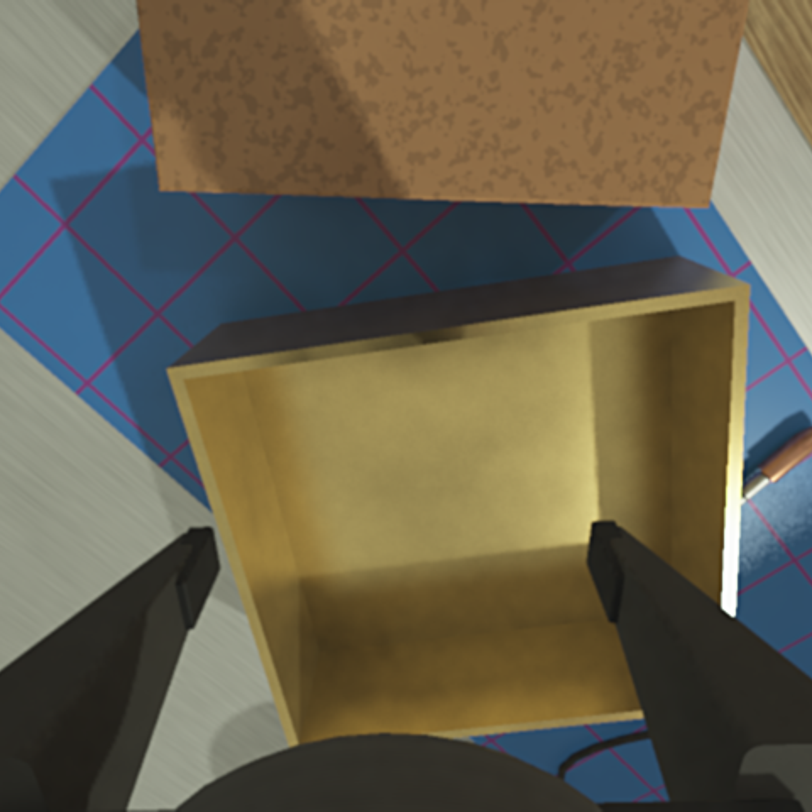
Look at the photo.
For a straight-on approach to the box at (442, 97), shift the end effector 1.1 centimeters to the right and 11.1 centimeters up.
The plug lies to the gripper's right.
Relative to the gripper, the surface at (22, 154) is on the left.
